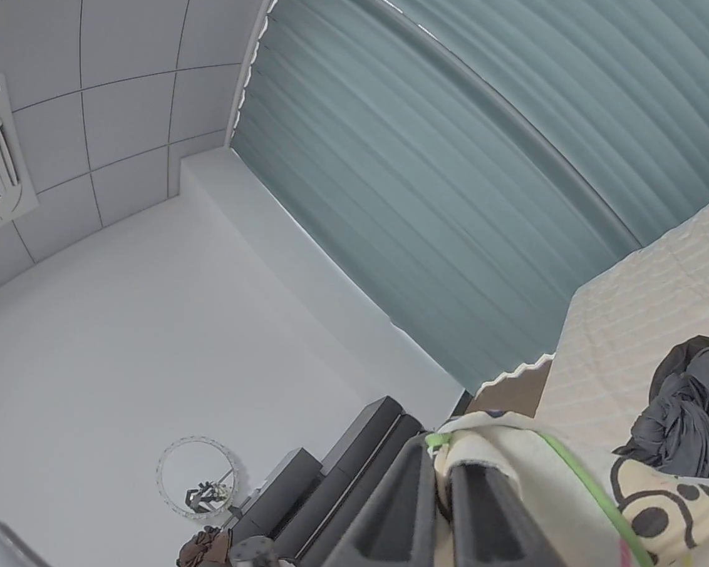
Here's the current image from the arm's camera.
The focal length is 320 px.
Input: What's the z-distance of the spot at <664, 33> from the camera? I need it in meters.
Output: Somewhere near 0.647 meters.
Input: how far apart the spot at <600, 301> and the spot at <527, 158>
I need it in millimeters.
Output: Straight line: 737 millimeters.
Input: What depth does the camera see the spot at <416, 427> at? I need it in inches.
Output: 82.7 inches.
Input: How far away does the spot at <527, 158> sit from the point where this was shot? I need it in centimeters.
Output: That's 127.9 centimeters.
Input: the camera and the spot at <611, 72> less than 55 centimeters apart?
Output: no
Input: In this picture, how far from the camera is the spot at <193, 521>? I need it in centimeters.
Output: 162.4 centimeters, roughly.
